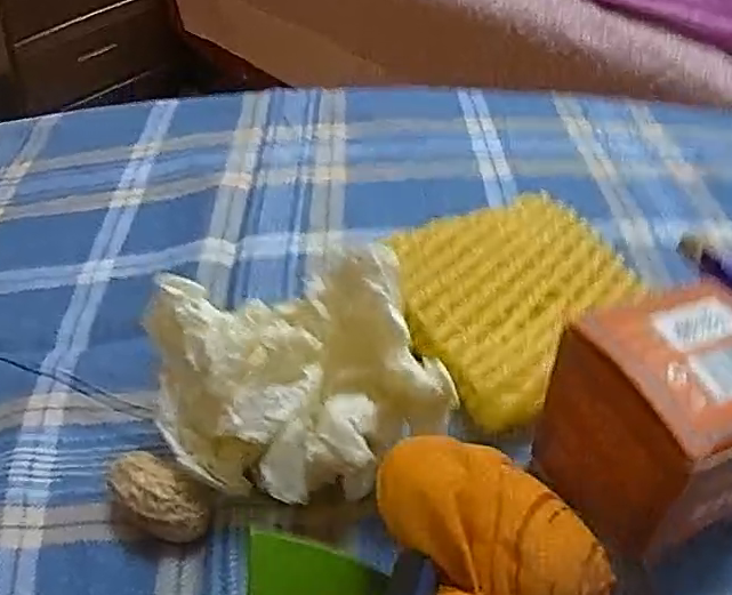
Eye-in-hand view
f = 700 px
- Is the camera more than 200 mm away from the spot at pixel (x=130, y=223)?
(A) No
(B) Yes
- B
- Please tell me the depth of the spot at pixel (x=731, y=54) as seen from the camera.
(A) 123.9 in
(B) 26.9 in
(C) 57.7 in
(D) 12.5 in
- B
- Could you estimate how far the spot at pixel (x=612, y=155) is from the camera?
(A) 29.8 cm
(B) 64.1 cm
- A
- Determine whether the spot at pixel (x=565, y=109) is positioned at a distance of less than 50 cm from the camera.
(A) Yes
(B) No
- A
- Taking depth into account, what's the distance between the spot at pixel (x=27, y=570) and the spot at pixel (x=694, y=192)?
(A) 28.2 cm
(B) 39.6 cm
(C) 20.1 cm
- A
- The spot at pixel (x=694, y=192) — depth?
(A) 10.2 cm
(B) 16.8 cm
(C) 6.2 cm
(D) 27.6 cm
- D
